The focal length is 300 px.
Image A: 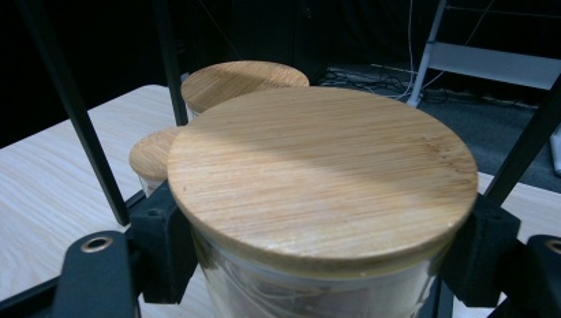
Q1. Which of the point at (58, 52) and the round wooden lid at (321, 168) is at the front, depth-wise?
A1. Of the point at (58, 52) and the round wooden lid at (321, 168), nearest the camera position is the round wooden lid at (321, 168).

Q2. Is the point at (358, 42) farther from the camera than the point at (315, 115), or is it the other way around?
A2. Of the point at (358, 42) and the point at (315, 115), the one with the larger depth is the point at (358, 42).

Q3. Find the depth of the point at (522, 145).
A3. The range from the camera to the point at (522, 145) is 6.6 inches.

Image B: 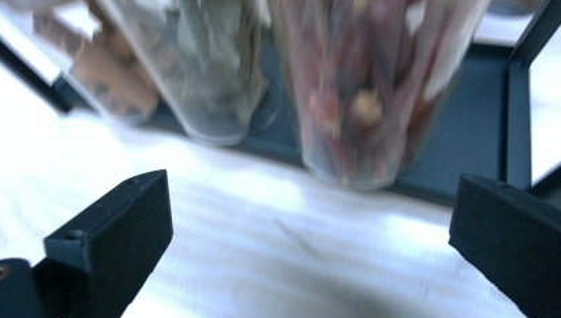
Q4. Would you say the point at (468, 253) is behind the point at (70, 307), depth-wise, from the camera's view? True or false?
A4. True.

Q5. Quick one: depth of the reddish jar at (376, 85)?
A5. Relative to the camera, the reddish jar at (376, 85) sits at a depth of 3.7 inches.

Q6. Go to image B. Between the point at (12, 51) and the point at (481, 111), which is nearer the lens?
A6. In the comparison between the point at (481, 111) and the point at (12, 51), the closer to the camera is the point at (481, 111).

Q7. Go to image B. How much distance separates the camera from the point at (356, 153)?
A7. The point at (356, 153) has a depth from the camera of 4.7 inches.

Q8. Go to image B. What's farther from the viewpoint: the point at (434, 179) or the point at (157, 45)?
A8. Of the point at (434, 179) and the point at (157, 45), the one farther from the camera is the point at (434, 179).

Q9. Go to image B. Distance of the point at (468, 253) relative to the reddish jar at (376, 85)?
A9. Taking depth into account, the reddish jar at (376, 85) and the point at (468, 253) are 2.2 inches apart.

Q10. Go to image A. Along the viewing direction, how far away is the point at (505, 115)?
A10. In camera coordinates, the point at (505, 115) has a depth of 69.3 inches.

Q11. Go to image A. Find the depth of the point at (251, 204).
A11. The camera sees the point at (251, 204) at a depth of 2.3 inches.

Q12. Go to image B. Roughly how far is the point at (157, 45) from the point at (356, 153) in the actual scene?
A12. Going straight from the point at (157, 45) to the point at (356, 153) covers 3.5 inches.

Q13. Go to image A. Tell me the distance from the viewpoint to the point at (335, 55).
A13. The point at (335, 55) sits 84.6 inches from the camera.

